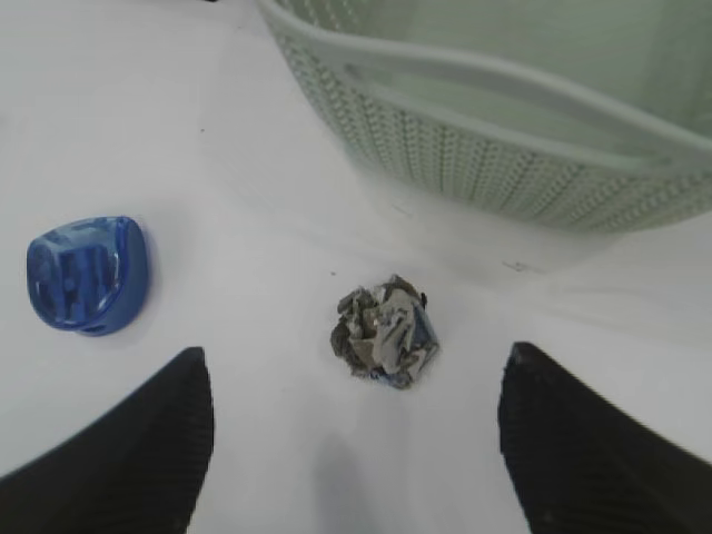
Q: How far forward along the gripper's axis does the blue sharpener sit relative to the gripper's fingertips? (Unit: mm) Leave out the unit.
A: 70
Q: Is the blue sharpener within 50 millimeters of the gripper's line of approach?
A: No.
